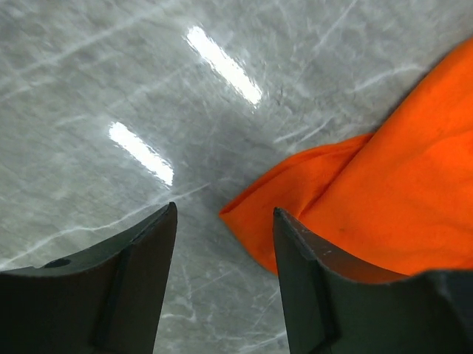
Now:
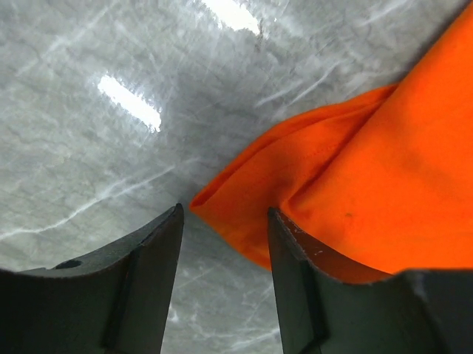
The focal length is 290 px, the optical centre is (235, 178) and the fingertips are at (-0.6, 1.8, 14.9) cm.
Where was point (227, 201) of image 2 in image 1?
[248, 213]
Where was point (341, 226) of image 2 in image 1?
[336, 238]
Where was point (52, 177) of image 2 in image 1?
[115, 185]
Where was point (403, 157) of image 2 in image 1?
[382, 186]
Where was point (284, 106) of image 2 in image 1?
[295, 143]
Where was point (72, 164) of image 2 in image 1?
[132, 175]
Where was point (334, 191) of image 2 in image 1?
[330, 210]
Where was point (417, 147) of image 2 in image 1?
[392, 178]
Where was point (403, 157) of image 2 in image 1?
[383, 186]
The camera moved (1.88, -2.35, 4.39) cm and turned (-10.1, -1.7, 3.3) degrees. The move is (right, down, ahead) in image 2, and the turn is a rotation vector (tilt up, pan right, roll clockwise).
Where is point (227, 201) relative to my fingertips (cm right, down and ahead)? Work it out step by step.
In image 1: (248, 213)
Lens distortion: small
Corrected for the turn = (248, 213) rotated by (10.1, 1.7, -3.3) degrees = (257, 161)
Shift in y = 161 - 201 = -40 px
Pixels from centre = 161 - 178 = -17 px
Depth = (focal length × move down - pixels from centre × move ahead) / shift = (290 × (-2.35) - (-17) × 4.39) / (-40) = (-681.5 - (-74.63)) / (-40) = -606.87 / (-40) = 15.2 cm
Right of the camera = (x - centre x) × depth / focal length = (227 - 235) × 15.2 / 290 = -0.4 cm
Down from the camera = (y - centre y) × depth / focal length = (201 - 178) × 15.2 / 290 = 1.2 cm
From the fingertips = (right, down, depth) - fingertips = (-0.4, 1.2, 15.2) - (-0.6, 1.8, 14.9) = (0.2, -0.6, 0.3) cm
Is that point where the fingertips would close? maybe
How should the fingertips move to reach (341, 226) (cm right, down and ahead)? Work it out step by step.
In image 1: (336, 238)
Lens distortion: small
Corrected for the turn = (336, 238) rotated by (10.1, 1.7, -3.3) degrees = (346, 180)
Shift in y = 180 - 226 = -46 px
Pixels from centre = 180 - 178 = 2 px
Depth = (focal length × move down - pixels from centre × move ahead) / shift = (290 × (-2.35) - 2 × 4.39) / (-46) = (-681.5 - 8.78) / (-46) = -690.28 / (-46) = 15.0 cm
Right of the camera = (x - centre x) × depth / focal length = (341 - 235) × 15.0 / 290 = 5.5 cm
Down from the camera = (y - centre y) × depth / focal length = (226 - 178) × 15.0 / 290 = 2.5 cm
From the fingertips = (right, down, depth) - fingertips = (5.5, 2.5, 15.0) - (-0.6, 1.8, 14.9) = (6.1, 0.7, 0.1) cm
Is that point where the fingertips would close? no
